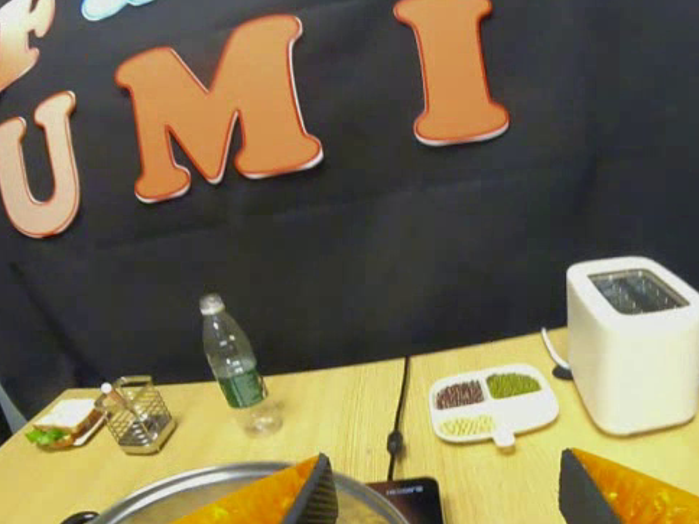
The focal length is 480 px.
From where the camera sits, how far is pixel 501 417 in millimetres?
509

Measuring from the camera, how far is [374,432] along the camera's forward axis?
57.4 cm

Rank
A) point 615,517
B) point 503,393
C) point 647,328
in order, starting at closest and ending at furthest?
1. point 615,517
2. point 647,328
3. point 503,393

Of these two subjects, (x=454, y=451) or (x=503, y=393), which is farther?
(x=503, y=393)

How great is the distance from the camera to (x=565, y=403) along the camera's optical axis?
51.2 cm

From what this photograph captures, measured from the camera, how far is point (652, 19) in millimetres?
643

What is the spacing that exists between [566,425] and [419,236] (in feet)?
1.527

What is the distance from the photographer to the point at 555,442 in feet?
1.469

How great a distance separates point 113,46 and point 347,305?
0.772m

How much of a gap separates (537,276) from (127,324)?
868mm

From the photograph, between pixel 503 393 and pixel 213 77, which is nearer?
pixel 503 393

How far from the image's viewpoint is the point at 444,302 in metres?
0.856

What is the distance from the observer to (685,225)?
0.751 meters

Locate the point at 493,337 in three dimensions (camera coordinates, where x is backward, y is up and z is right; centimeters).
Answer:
(-86.7, -17.0, 28.1)

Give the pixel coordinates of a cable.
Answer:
(394, 445)

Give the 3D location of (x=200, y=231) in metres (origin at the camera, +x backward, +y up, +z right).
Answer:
(-0.851, 0.064, -0.289)

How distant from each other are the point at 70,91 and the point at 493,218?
3.026ft

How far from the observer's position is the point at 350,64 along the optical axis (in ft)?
2.445
